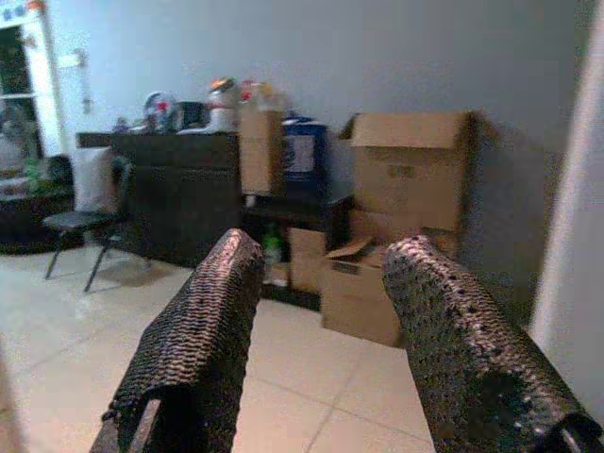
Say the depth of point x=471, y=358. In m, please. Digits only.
0.06
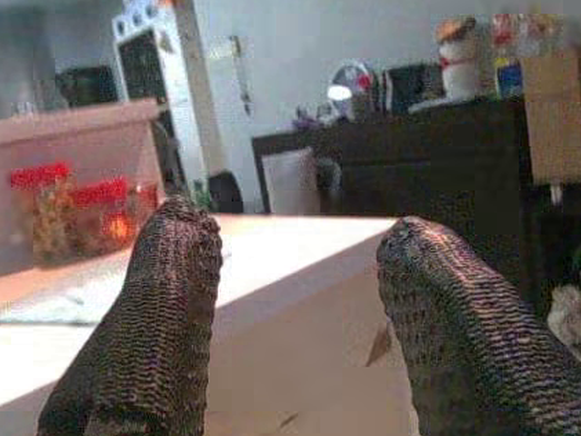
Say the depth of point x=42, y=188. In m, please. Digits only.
0.86
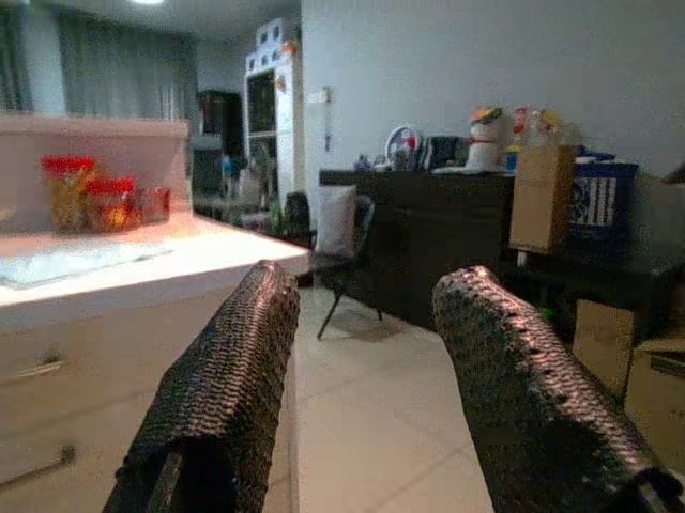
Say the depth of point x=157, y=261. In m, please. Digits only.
0.63
